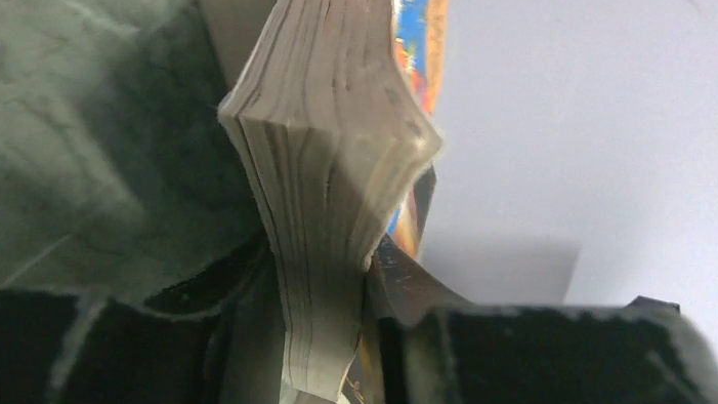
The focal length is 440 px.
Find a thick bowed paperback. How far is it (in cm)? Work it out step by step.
Position in the image: (331, 182)
Endpoints: (234, 146), (431, 161)
Size in the image = sqrt((431 - 234)^2 + (161 - 146)^2) = 198 px
True size: about 3.5 cm
Distance = focal length * true size / size in the image = 440 * 3.5 / 198 = 7.8 cm
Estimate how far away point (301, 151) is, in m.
0.077
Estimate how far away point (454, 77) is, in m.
0.450
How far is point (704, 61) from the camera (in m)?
0.354
